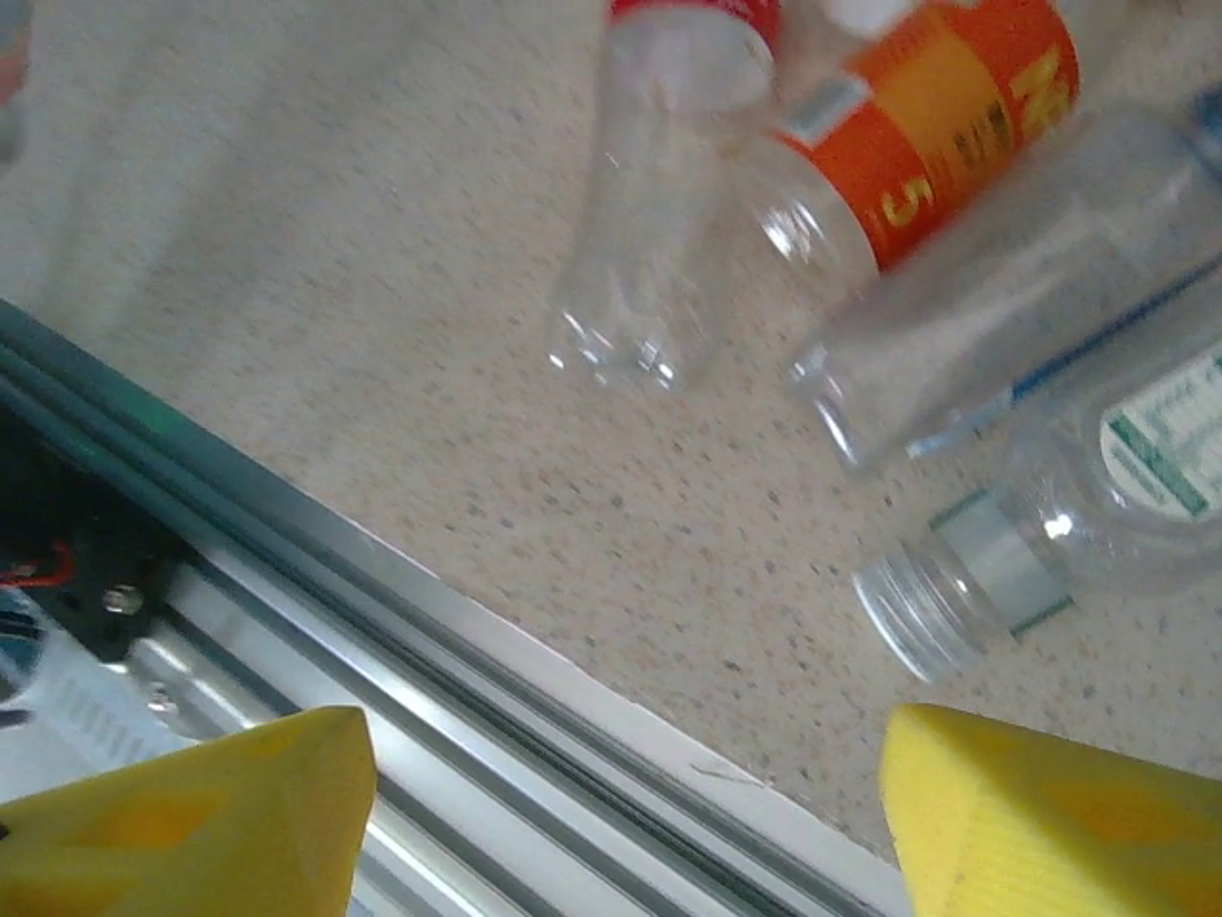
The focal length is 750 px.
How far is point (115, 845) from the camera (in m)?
0.066
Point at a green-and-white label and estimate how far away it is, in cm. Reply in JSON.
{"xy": [1159, 434], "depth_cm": 17.8}
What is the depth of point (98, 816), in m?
0.066
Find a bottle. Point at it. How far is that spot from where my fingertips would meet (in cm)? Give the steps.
Where the fingertips would meet: at (625, 744), depth ≈ 9.3 cm
Bottle: at (684, 71), depth ≈ 24.2 cm
Ahead = object depth - fingertip depth = 24.2 - 9.3 = 14.9 cm
Right of the fingertips ≈ 2.2 cm
Down from the fingertips ≈ -16.3 cm
Total distance = √(ahead² + right² + down²) = √(14.9² + 2.2² + (-16.3)²) = 22.2 cm
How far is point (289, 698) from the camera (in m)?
0.327
